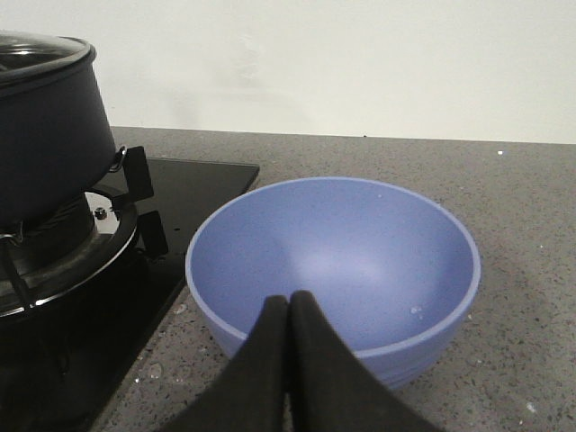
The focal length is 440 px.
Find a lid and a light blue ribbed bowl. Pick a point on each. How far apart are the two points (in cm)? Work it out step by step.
Lid: at (40, 53), depth: about 32.8 cm
Light blue ribbed bowl: at (333, 271), depth: about 29.4 cm
Difference across the image: about 26.4 cm
Depth difference = 32.8 - 29.4 = 3.4 cm
Total distance = sqrt(difference across the image^2 + depth difference^2) = sqrt(26.4^2 + 3.4^2) = 26.6 cm
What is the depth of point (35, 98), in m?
0.259
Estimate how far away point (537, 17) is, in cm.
44.9
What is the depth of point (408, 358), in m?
0.181
